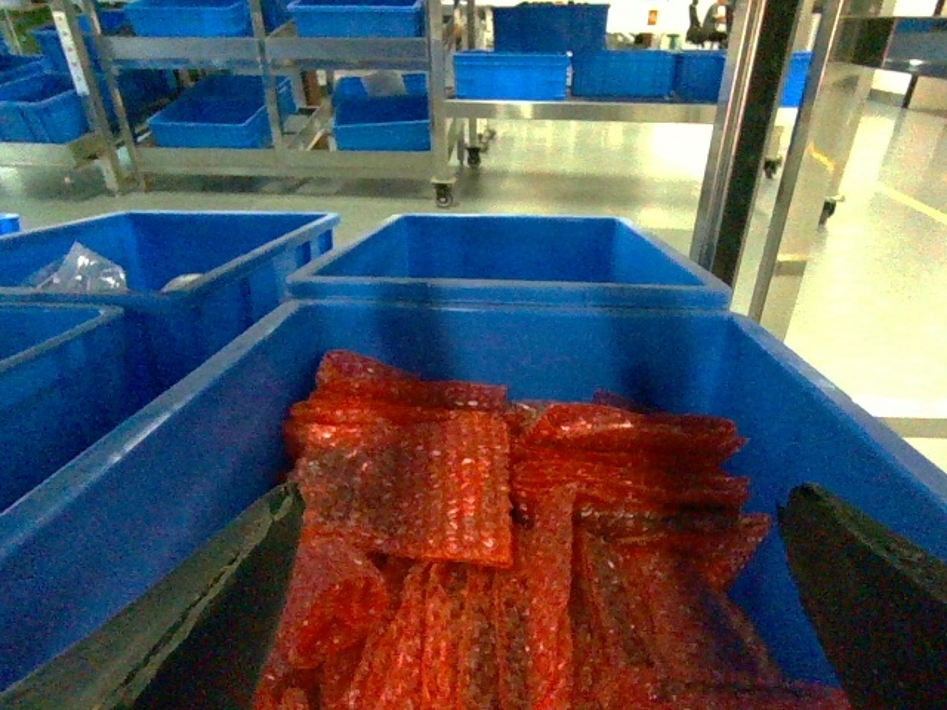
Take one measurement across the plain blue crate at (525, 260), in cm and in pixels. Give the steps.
Real size ≈ 35.7 cm
Edge pixels: (323, 256), (693, 264)
Apparent size = √((693 − 323)² + (264 − 256)²) = 370 px
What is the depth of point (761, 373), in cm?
39.1
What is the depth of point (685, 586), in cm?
32.2
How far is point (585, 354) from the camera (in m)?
0.475
